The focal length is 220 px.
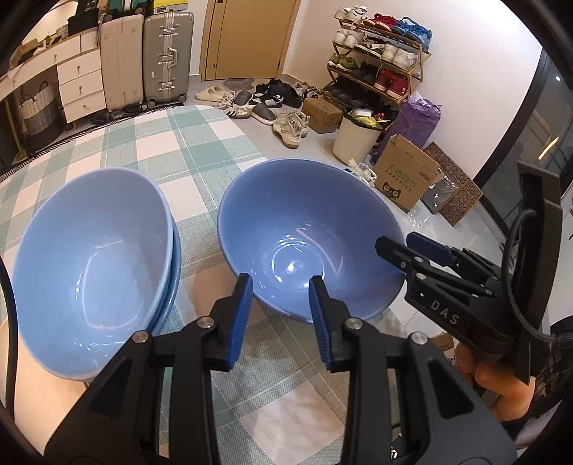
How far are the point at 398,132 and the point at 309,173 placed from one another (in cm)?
154.7

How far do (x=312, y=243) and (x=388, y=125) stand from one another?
5.351 ft

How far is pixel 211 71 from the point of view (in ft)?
7.307

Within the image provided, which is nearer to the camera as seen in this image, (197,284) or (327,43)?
(197,284)

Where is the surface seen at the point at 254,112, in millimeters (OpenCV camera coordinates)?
(-254, -1003, 1773)

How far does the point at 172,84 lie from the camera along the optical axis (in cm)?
157.3

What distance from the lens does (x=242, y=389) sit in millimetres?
186

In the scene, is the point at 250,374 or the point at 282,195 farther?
the point at 282,195

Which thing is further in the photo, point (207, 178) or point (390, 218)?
point (207, 178)

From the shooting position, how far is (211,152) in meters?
0.416

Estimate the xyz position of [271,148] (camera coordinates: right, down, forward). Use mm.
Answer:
(-78, -570, 1563)

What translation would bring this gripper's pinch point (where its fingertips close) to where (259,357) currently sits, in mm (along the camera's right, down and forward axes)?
(-26, 115, 84)

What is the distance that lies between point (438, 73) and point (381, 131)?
3.072 ft

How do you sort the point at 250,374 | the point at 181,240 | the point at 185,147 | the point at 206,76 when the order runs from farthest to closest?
1. the point at 206,76
2. the point at 185,147
3. the point at 181,240
4. the point at 250,374

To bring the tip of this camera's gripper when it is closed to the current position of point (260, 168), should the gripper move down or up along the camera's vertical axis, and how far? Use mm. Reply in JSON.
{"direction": "up", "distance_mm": 98}

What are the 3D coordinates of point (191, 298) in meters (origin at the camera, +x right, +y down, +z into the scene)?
(-0.110, 0.090, 0.240)

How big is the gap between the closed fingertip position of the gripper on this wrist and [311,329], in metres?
0.152

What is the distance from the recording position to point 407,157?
1237 millimetres

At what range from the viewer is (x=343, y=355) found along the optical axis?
0.068 meters

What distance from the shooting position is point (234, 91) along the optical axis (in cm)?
203.6

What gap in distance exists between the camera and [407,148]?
3.998 feet

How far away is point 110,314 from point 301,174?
29.5 cm

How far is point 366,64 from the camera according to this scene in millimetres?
1587

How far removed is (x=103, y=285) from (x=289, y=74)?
341.1cm

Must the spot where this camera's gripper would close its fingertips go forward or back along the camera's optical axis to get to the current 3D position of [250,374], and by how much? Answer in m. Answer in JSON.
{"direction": "forward", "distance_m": 0.068}

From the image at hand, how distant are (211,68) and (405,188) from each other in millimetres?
2645

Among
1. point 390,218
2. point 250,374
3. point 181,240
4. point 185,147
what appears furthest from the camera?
point 185,147
